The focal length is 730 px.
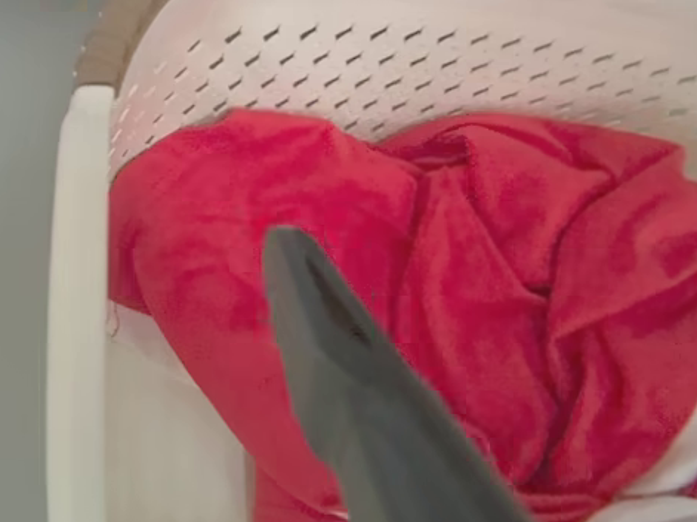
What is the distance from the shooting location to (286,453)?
256mm

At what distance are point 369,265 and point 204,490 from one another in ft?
0.34

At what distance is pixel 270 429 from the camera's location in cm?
25.8

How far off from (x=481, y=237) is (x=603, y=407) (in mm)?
65

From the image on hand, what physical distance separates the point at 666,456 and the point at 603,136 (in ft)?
0.37

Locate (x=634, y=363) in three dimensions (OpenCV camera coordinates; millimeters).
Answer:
(88, 31, 272)

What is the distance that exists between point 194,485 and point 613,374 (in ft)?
0.48

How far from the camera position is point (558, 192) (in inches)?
11.43

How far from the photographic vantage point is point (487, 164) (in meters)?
0.29

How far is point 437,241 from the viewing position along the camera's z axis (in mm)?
283

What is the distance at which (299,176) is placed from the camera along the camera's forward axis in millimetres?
274

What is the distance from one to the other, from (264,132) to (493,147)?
0.09m

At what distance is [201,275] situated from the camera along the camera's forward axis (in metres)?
0.26

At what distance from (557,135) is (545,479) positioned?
122 mm

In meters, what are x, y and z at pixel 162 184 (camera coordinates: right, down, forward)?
(-0.066, -0.027, 0.257)

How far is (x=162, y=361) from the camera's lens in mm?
278

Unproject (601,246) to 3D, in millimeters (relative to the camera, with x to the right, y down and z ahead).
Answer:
(84, -7, 284)

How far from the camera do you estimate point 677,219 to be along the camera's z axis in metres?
0.28
